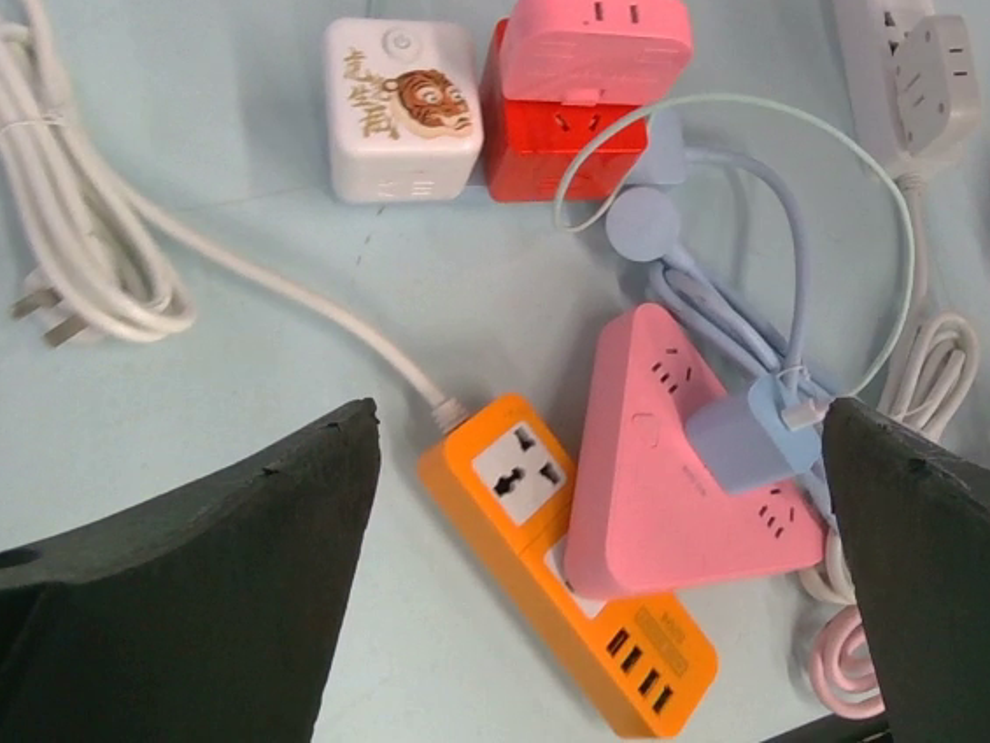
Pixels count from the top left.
### Toward the plug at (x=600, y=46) in the image: is the pink power strip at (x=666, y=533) moved up or down?
Up.

### Image-space vertical direction needed to move the white socket block at (x=398, y=63) onto the pink power strip: up or down?
Down.

### Is the white socket block at (x=398, y=63) under 0.098 m wide?
Yes.

### Which side of the image would the pink power strip move toward on its way to the white socket block at (x=398, y=63), the left or the right?
Left.

### Given the white socket block at (x=398, y=63), is the plug left or right of it in the image?
Right.

